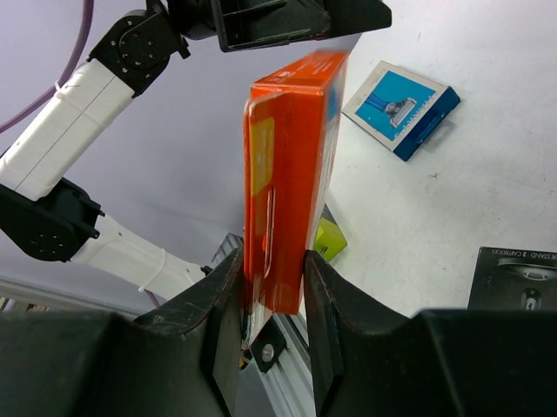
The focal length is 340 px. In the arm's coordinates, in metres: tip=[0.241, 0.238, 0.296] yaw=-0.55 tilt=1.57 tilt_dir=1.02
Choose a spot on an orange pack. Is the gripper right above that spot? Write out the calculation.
Orange pack: pixel (292, 108)
Where the gripper would land: (539, 368)
Offset right in the picture: about 0.056 m (measured parallel to the ground, though from here the point appears left of the landing spot)
Offset up in the picture: about 0.008 m
Picture right, in the arm's axes = (cos(yaw), sin(yaw)) = (cos(-0.55), sin(-0.55)) = (0.853, -0.523)
Picture up, in the arm's axes = (-sin(yaw), cos(yaw)) = (0.523, 0.853)
Move = offset right * picture right + offset up * picture up = 0.056 * (0.853, -0.523) + 0.008 * (0.523, 0.853) = (0.052, -0.022) m
Target = tip + move = (0.241, 0.238) + (0.052, -0.022) = (0.293, 0.216) m
Length of the move = sqrt(0.052^2 + (-0.022)^2) = 0.056 m
Lined up (within 0.02 m)? 0.056 >= 0.02, so no
